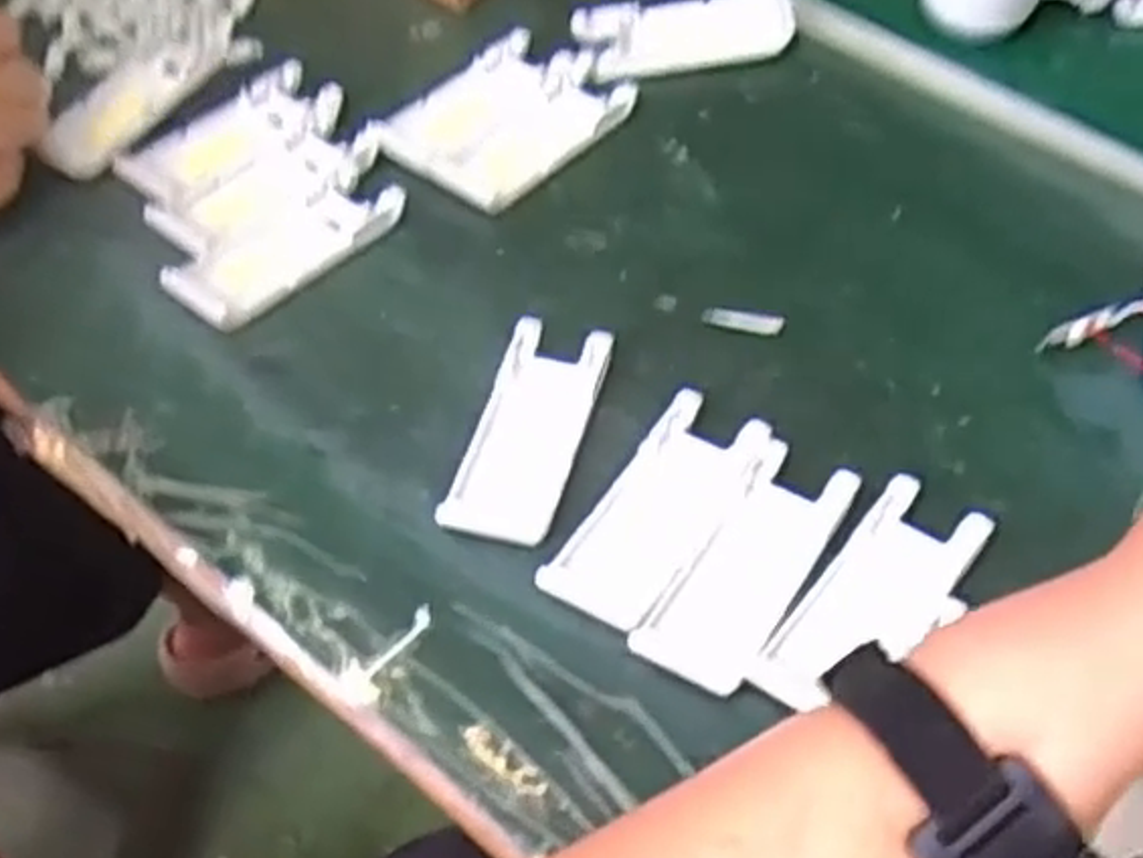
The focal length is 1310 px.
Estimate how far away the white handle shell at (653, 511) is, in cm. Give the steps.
Opposite edges: (759, 419), (599, 621)
Actual size ≈ 9.4 cm
Apparent size = √((759 - 599)² + (621 - 419)²) = 258 px
Distance = focal length × actual size / apparent size = 1310 × 9.4 / 258 = 47.7 cm
